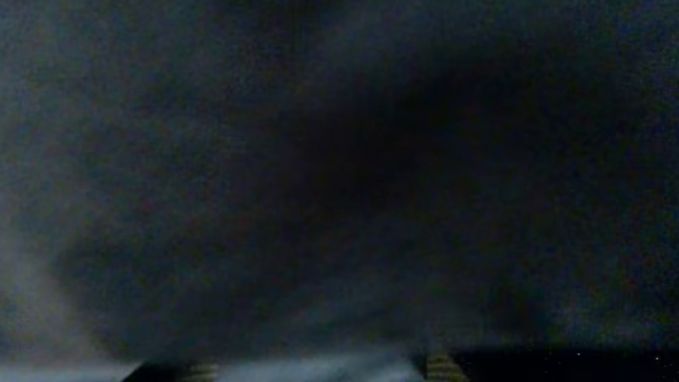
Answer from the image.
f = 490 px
Input: How far is point <277, 80> from me, looking through this camera (centimetres)?
Output: 7.3 cm
Input: Give me the depth of point <438, 193>. Report lengths in centimetres.
Output: 7.8 cm
Input: In this picture, how far from the camera is point <41, 134> (centimetres)?
Output: 8.9 cm
